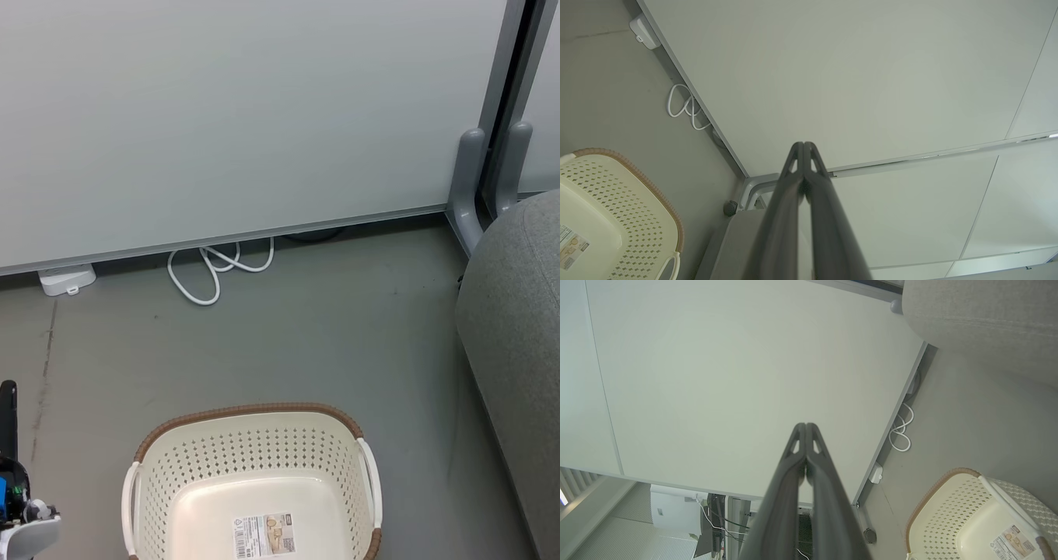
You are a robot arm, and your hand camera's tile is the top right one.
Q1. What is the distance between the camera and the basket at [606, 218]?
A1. 389 mm

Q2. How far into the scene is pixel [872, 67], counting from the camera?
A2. 631 mm

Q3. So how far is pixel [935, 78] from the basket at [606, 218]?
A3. 993 mm

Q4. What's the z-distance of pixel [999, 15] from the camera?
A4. 532 mm

